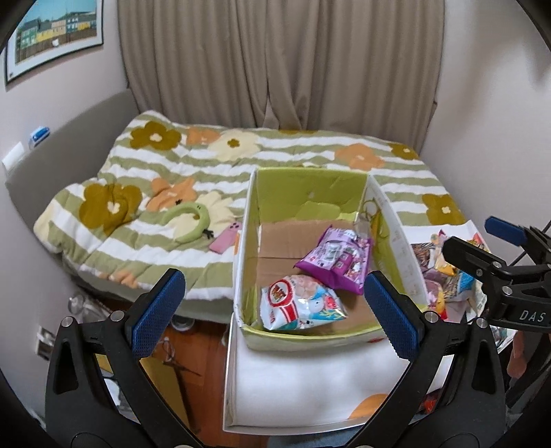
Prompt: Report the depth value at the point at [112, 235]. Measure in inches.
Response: It's 23.1 in away.

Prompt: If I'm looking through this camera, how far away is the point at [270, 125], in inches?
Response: 49.8 in.

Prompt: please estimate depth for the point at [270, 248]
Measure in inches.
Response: Its depth is about 16.0 in.

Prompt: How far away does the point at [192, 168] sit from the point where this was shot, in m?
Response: About 0.907 m from the camera.

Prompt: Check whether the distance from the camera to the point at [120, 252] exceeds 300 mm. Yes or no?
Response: Yes

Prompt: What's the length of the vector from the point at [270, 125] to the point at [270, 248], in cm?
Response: 106.5 cm or so.

